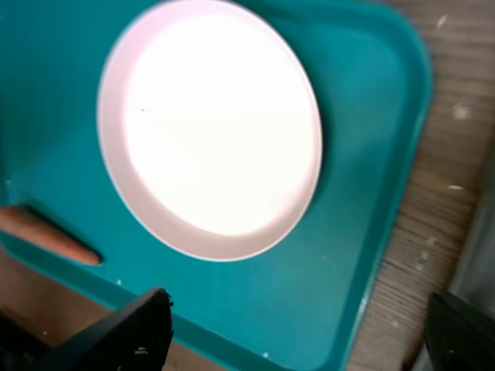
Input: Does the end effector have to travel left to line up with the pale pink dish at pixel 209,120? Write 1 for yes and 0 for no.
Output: 1
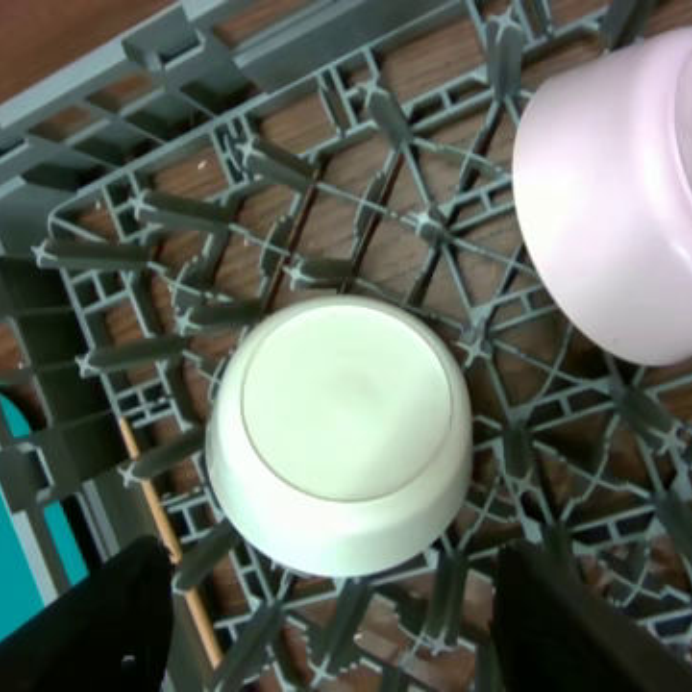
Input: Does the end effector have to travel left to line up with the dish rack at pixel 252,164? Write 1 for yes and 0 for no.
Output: 1
